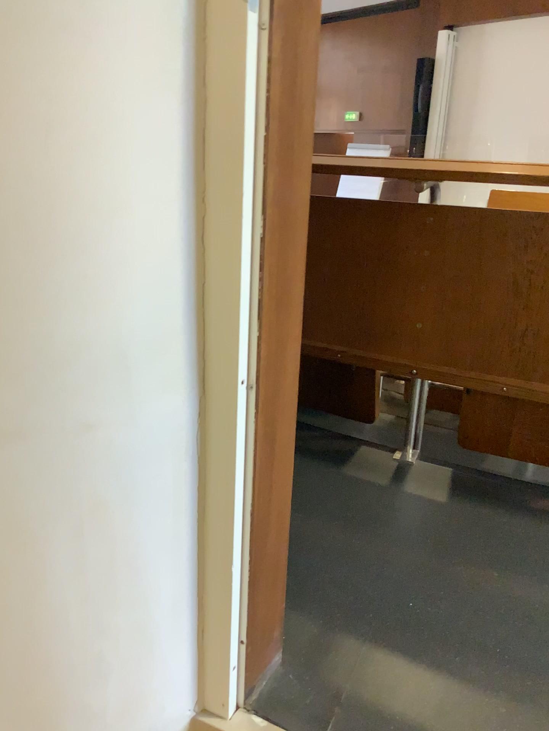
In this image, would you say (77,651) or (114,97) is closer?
(114,97)

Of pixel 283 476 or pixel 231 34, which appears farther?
pixel 283 476

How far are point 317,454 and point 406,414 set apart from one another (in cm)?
32

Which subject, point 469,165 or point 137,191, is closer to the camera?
point 137,191

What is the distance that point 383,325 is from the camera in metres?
1.62

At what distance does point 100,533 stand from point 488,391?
1.13m

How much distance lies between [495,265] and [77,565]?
113 centimetres

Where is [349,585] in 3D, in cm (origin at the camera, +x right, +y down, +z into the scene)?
(14, 44, 116)

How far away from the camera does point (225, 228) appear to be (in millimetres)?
663

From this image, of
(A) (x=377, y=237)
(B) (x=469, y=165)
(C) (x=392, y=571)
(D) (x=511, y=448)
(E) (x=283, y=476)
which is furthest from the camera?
(D) (x=511, y=448)

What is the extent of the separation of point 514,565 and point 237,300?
0.91 meters

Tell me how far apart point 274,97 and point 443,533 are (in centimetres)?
103

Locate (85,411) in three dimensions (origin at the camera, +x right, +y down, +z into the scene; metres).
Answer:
(-0.20, 0.06, 0.65)

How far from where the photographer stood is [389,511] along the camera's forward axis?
142 centimetres

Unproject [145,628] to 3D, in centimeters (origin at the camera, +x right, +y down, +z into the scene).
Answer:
(-17, 35, 79)

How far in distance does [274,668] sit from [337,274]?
1.00 m

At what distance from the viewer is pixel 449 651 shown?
1018 mm

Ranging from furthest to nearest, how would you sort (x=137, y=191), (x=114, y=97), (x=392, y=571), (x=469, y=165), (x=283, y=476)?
1. (x=469, y=165)
2. (x=392, y=571)
3. (x=283, y=476)
4. (x=137, y=191)
5. (x=114, y=97)

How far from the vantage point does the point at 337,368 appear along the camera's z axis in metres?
1.88

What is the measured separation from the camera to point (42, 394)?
618 millimetres

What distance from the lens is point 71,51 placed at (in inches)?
21.4

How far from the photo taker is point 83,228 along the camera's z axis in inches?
23.2

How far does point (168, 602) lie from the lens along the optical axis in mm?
800
